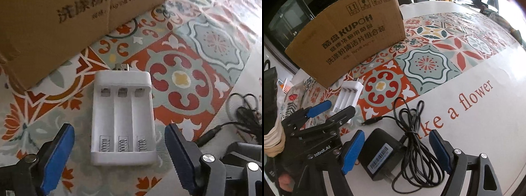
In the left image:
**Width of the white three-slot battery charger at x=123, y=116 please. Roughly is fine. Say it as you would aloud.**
Five centimetres

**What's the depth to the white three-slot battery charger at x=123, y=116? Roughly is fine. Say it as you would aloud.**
Thirteen centimetres

